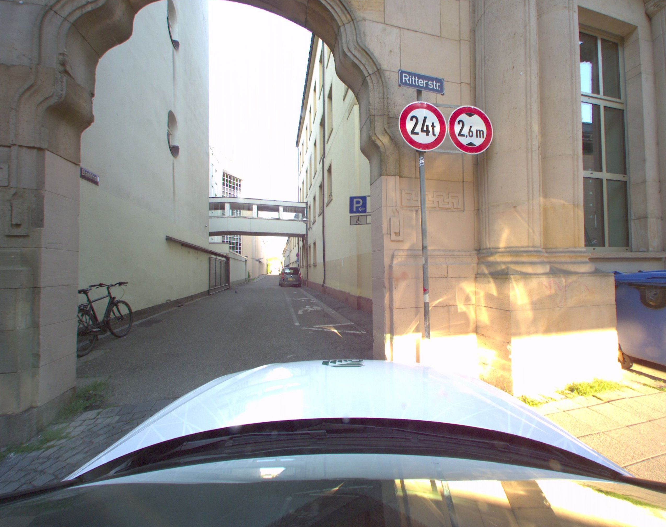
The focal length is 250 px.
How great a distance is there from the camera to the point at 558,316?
2.95 meters

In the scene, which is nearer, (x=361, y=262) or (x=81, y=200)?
(x=81, y=200)

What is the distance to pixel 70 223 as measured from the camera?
2670 millimetres

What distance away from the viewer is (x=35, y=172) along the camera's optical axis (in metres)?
2.45

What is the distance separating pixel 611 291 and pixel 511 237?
1.90 metres

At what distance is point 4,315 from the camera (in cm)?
227

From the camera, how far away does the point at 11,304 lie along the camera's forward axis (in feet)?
7.45

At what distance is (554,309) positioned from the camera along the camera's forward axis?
296 cm

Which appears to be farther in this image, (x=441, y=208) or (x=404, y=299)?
(x=441, y=208)

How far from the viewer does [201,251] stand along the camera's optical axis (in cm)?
1183

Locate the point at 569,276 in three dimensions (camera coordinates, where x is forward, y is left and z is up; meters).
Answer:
(3.00, -2.87, -0.15)

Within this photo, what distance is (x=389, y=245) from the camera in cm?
318

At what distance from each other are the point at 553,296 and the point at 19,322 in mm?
5368

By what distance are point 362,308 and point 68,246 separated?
6496 mm

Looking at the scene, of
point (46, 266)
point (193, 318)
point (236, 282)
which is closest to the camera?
point (46, 266)

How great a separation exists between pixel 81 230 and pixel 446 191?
4327 millimetres

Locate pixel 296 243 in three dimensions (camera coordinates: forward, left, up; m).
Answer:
(33.84, 4.85, 2.58)

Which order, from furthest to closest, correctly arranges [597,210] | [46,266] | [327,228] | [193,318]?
[327,228]
[193,318]
[597,210]
[46,266]

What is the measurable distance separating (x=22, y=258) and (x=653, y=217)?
8540 millimetres

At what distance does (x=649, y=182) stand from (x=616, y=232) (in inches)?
35.8

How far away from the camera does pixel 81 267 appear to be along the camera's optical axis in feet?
9.26

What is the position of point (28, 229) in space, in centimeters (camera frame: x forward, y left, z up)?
(237, 276, 31)

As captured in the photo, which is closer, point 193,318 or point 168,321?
point 168,321
